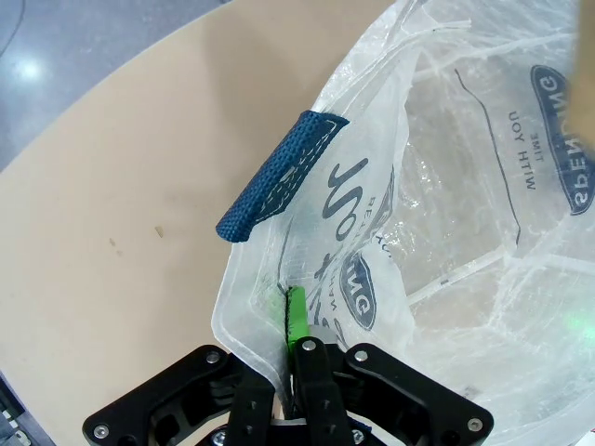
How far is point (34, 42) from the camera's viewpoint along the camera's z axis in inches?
43.43

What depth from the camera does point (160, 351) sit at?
343 millimetres

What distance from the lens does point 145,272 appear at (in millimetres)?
336

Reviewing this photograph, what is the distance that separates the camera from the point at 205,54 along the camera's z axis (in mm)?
321

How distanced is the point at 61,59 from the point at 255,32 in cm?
142.2

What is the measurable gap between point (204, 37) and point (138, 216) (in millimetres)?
208

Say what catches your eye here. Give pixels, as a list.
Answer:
- navy handle (277, 176)

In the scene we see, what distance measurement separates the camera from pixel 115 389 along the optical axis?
344 mm

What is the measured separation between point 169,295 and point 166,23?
1301mm

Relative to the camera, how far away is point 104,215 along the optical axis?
328 millimetres

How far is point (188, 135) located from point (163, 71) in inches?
3.23

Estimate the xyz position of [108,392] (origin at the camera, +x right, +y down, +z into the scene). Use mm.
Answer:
(-238, 208, 343)

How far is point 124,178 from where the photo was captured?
1.072 ft

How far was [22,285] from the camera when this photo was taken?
1.074 feet

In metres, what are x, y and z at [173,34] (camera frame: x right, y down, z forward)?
(-0.138, -0.215, 0.316)
